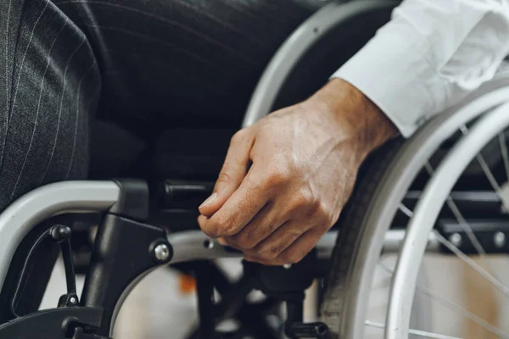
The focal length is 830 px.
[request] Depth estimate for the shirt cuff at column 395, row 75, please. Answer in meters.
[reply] Roughly 0.787m.
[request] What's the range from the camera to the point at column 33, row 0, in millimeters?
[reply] Somewhere near 688mm.
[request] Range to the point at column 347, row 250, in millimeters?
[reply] 829mm or so.
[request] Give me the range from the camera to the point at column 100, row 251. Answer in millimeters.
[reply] About 767mm from the camera.
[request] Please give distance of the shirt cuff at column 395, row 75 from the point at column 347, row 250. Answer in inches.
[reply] I'd say 7.0in.
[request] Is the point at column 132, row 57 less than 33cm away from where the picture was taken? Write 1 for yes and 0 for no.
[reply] 0
